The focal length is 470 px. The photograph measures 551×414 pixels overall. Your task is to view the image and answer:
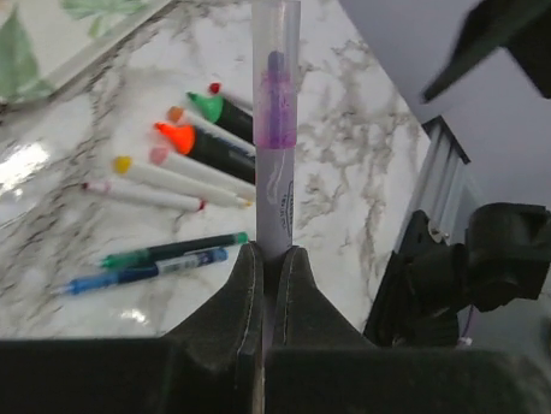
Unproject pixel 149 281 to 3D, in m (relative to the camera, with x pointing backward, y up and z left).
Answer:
(-0.304, -0.047, 0.080)

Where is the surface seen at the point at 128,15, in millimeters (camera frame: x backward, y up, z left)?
(-352, 143, 109)

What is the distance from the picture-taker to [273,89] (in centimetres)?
12.3

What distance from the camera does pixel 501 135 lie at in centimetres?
69.2

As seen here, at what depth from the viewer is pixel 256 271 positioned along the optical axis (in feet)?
0.392

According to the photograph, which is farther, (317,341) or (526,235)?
(526,235)

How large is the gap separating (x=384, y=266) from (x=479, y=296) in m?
0.100

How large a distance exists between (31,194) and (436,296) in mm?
375

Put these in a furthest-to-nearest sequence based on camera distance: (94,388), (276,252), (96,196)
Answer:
(96,196), (276,252), (94,388)

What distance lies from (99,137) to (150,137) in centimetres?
3.9

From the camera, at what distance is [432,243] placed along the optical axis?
1.842 feet

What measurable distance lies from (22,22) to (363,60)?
42.6 centimetres

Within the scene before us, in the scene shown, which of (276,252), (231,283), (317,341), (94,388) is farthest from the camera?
(276,252)

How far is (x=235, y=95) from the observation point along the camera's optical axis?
412mm

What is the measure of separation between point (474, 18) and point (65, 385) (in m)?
0.241

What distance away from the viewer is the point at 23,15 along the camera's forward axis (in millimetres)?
294

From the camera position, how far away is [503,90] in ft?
2.136

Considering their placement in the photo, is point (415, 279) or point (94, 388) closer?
point (94, 388)

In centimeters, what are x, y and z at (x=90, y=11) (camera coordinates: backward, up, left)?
(-32.9, 13.6, 12.8)

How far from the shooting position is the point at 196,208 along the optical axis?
13.33 inches

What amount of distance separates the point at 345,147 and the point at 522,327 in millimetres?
427

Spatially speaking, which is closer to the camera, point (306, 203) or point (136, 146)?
point (136, 146)

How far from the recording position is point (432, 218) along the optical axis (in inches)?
23.71
